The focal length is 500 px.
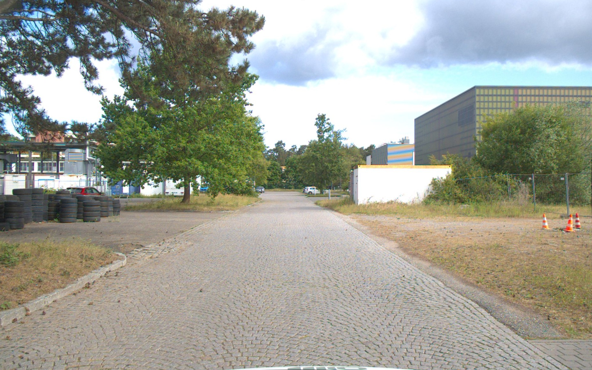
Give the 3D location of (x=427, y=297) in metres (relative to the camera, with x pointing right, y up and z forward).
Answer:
(1.76, -1.52, 6.90)

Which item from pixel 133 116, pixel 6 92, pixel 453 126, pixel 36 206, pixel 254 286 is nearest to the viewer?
pixel 254 286

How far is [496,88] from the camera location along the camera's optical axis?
46.7m

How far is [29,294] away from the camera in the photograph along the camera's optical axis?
6657 mm

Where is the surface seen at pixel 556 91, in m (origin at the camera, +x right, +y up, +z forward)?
(23.99, 8.09, 46.82)

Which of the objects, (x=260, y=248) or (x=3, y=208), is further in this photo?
(x=3, y=208)

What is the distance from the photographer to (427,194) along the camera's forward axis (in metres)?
32.3

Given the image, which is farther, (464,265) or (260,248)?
(260,248)

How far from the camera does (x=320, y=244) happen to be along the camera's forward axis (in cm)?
1324

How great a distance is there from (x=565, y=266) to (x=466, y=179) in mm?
24357

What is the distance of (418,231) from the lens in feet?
55.3

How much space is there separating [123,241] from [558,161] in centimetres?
2743

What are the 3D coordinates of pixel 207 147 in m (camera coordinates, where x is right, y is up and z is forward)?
(-5.78, 2.00, 30.68)

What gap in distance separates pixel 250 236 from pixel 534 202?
723 inches

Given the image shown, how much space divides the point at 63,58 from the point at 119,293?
9.90 m

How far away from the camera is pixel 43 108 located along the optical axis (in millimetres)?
13366

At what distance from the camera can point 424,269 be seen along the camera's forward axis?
30.6ft

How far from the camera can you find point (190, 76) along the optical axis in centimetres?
1268

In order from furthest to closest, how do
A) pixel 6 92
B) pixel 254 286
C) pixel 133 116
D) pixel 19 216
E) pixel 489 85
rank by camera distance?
pixel 489 85, pixel 133 116, pixel 19 216, pixel 6 92, pixel 254 286

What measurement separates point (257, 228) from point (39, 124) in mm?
7796

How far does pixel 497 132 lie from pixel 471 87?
14.8 m

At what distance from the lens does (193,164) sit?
2891 cm

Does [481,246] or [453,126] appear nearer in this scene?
[481,246]
